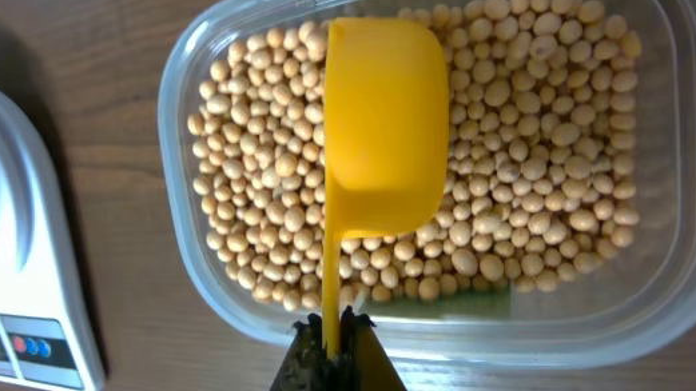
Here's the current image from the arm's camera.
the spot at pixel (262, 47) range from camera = 143 millimeters
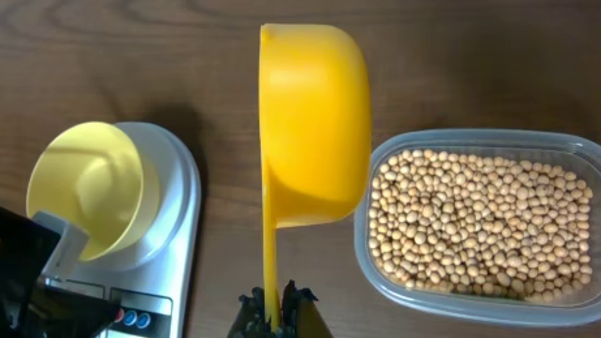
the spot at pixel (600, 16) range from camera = 364 millimeters
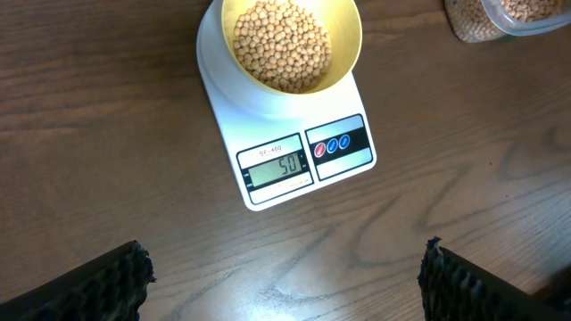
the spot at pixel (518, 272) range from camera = 370 millimeters
